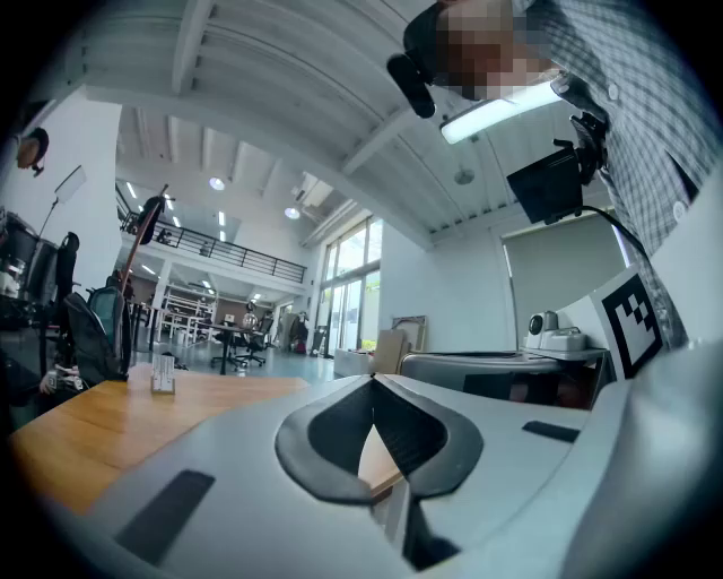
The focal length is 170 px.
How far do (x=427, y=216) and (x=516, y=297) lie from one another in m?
1.79

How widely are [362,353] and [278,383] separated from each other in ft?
7.42

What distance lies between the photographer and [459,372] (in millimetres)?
90

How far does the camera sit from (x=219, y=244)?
14.371ft

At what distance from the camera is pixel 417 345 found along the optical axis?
102.46 inches

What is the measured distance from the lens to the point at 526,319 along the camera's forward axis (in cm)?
178.3

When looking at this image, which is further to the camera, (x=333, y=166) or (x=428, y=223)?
(x=428, y=223)

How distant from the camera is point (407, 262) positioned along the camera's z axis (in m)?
3.23

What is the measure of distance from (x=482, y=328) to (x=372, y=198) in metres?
2.22

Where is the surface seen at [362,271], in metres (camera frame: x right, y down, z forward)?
(-0.162, -0.481, 4.407)

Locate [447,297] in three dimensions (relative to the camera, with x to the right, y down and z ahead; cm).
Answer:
(123.1, 11.6, 250.9)

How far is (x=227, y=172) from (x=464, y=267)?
659.0 centimetres

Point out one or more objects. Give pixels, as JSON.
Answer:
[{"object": "small card holder", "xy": [164, 372]}]

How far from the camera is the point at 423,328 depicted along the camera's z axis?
8.656 ft

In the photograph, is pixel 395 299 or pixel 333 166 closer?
pixel 333 166

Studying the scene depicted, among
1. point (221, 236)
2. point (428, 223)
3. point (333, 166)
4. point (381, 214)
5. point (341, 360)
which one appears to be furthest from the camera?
point (221, 236)

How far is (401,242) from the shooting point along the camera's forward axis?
3.44m

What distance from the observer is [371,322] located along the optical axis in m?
3.89
